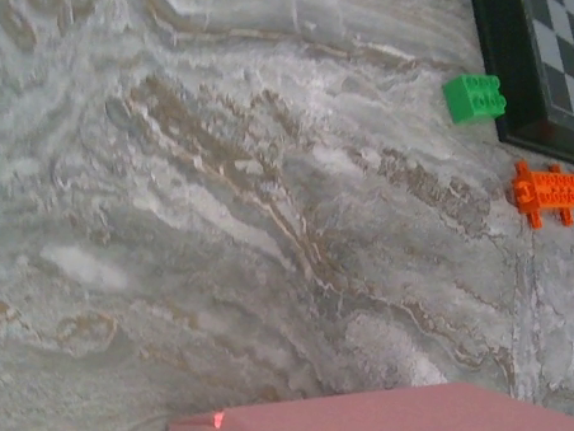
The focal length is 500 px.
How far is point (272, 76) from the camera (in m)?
0.279
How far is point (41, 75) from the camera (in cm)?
20.1
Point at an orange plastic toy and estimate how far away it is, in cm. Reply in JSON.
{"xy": [551, 188], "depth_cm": 42.7}
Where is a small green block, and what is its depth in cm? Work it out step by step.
Position in the image: (471, 95)
Edge pixels: (470, 75), (479, 120)
Size in pixels = √((479 − 470)² + (120 − 75)²) = 46 px
True size ≈ 3.3 cm
Distance = focal length × true size / size in pixels = 500 × 3.3 / 46 = 35.9 cm
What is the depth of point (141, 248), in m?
0.214
